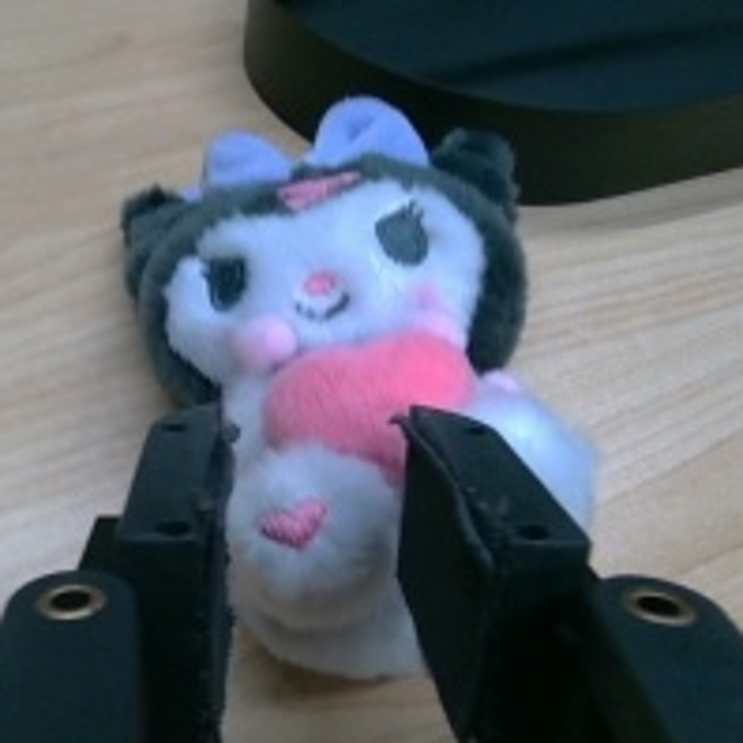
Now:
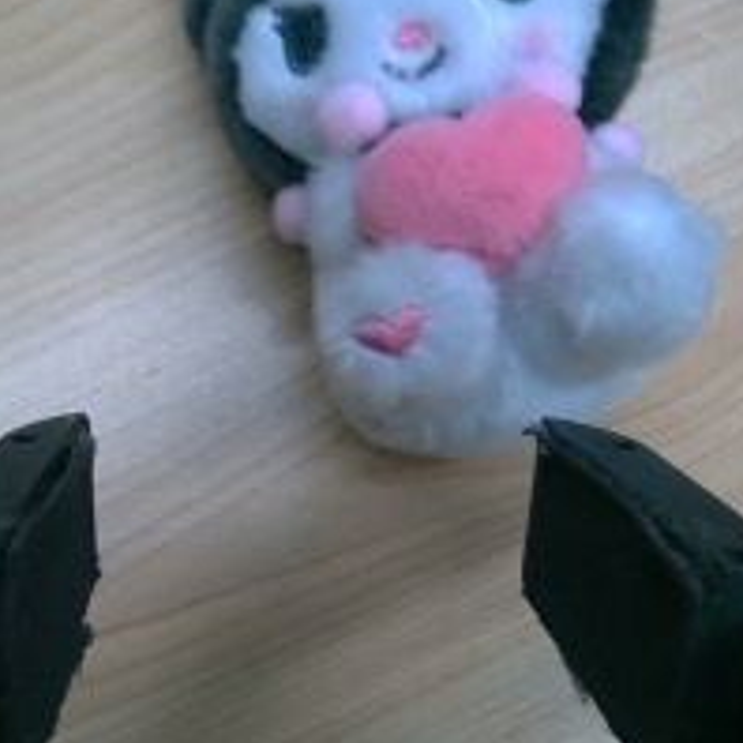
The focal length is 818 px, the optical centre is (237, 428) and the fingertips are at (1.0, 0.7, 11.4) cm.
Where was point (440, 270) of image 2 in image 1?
[341, 469]
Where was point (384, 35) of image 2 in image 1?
[296, 282]
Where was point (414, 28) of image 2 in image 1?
[322, 278]
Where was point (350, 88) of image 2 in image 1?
[265, 319]
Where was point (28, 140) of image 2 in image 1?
out of view
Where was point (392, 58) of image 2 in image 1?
[302, 300]
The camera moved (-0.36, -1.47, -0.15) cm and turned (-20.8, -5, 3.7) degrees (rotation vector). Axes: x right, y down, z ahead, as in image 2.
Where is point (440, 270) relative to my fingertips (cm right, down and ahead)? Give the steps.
In image 1: (341, 469)
Lens distortion: small
With the camera's turn undone = (341, 469) rotated by (20.8, 5, -3.7) degrees = (415, 152)
Parallax in y = 152 - 270 = -118 px
Pixels from centre = 152 - 428 = -276 px
Depth = (focal length · move down - pixels from centre · move ahead) / parallax = (818 · (-1.47) - (-276) · (-0.15)) / (-118) = (-1202.46 - 41.4) / (-118) = -1243.86 / (-118) = 10.5 cm
Right of the camera = (x - centre x) · depth / focal length = (440 - 237) · 10.5 / 818 = 2.6 cm
Down from the camera = (y - centre y) · depth / focal length = (270 - 428) · 10.5 / 818 = -2.0 cm
From the fingertips = (right, down, depth) - fingertips = (2.6, -2.0, 10.5) - (1.0, 0.7, 11.4) = (1.6, -2.7, -0.9) cm
Is that point where the fingertips would close? no
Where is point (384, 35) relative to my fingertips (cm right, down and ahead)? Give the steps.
In image 1: (296, 282)
Lens distortion: small
With the camera's turn undone = (296, 282) rotated by (20.8, 5, -3.7) degrees = (362, -73)
Parallax in y = -73 - 35 = -108 px
Pixels from centre = -73 - 428 = -501 px
Depth = (focal length · move down - pixels from centre · move ahead) / parallax = (818 · (-1.47) - (-501) · (-0.15)) / (-108) = (-1202.46 - 75.15) / (-108) = -1277.61 / (-108) = 11.8 cm
Right of the camera = (x - centre x) · depth / focal length = (384 - 237) · 11.8 / 818 = 2.1 cm
Down from the camera = (y - centre y) · depth / focal length = (35 - 428) · 11.8 / 818 = -5.7 cm
From the fingertips = (right, down, depth) - fingertips = (2.1, -5.7, 11.8) - (1.0, 0.7, 11.4) = (1.1, -6.4, 0.4) cm
Is that point where the fingertips would close? no
